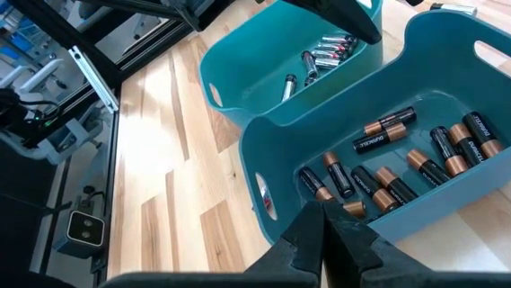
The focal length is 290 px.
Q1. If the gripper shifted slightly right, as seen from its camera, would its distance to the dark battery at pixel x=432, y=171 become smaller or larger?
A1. smaller

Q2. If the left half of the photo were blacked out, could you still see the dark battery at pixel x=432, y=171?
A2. yes

